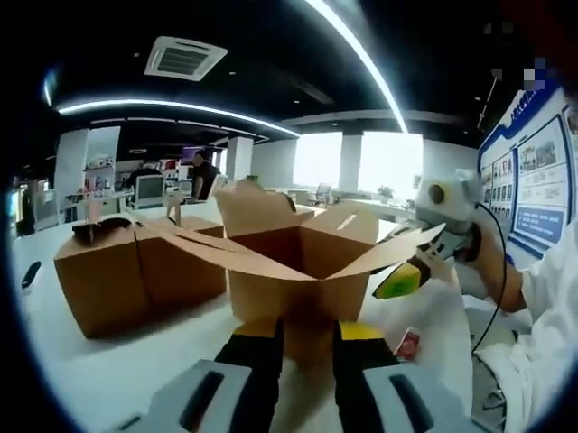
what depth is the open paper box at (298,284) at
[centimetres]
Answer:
11 centimetres.
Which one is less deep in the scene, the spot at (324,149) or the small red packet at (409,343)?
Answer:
The small red packet at (409,343).
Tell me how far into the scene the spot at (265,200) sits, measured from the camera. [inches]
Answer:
7 inches.
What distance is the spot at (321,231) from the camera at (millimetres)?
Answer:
201 millimetres.
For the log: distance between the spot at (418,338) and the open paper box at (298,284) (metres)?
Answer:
0.12 metres.
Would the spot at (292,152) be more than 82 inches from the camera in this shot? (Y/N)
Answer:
Y.
